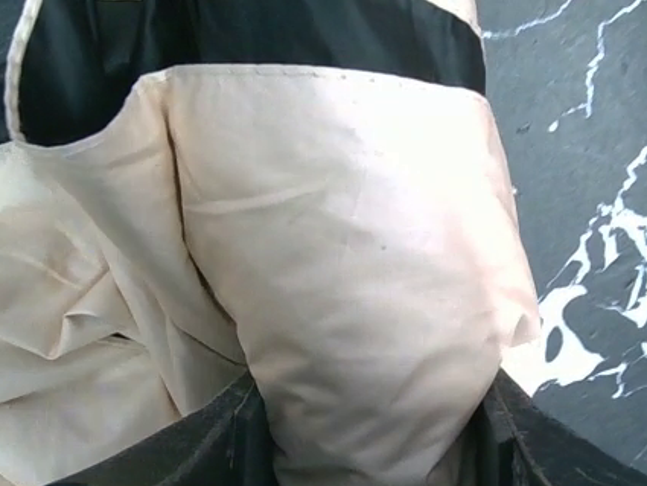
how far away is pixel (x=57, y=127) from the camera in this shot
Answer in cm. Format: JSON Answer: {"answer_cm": 11.1}
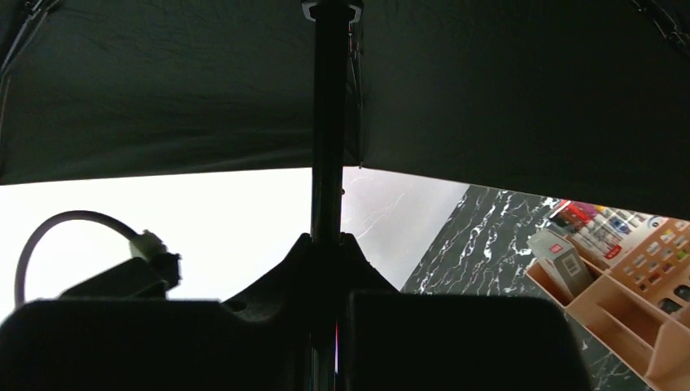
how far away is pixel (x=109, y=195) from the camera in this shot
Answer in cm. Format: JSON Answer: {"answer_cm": 67.4}
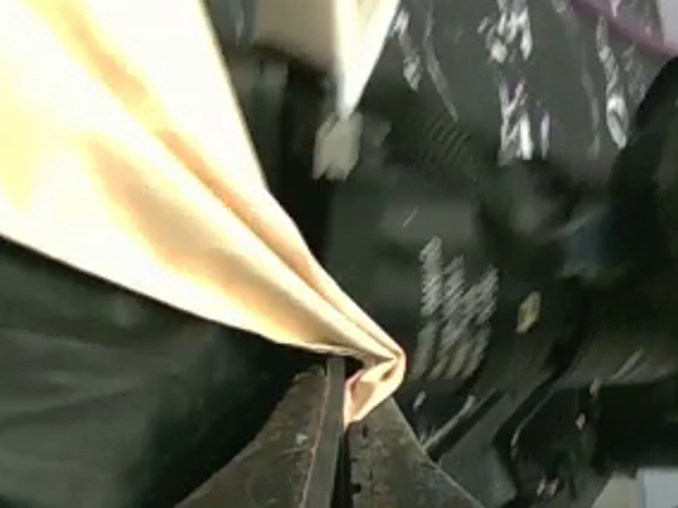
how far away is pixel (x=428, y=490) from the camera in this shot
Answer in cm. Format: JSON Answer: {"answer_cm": 10.1}
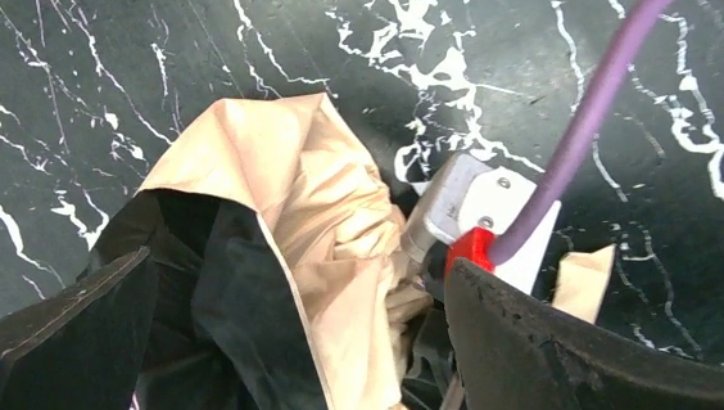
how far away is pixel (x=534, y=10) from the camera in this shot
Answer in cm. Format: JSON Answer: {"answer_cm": 28.3}
